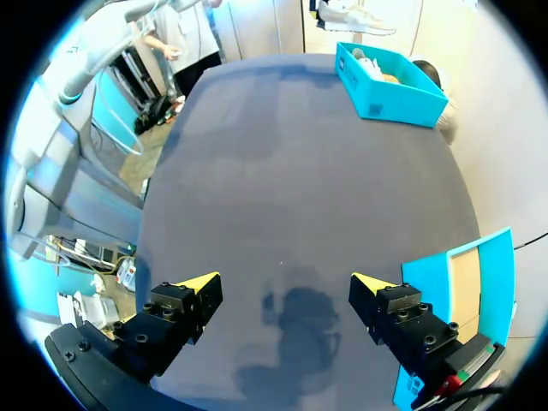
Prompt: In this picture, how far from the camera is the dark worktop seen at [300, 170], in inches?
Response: 15.6 inches

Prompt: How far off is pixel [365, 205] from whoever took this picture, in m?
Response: 0.354 meters

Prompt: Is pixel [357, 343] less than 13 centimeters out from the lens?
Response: nope

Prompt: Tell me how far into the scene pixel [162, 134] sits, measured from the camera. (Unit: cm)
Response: 165.8 centimeters

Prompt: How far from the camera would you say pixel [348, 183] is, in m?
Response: 0.375 meters

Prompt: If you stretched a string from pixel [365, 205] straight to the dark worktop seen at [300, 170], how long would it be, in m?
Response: 0.162 meters

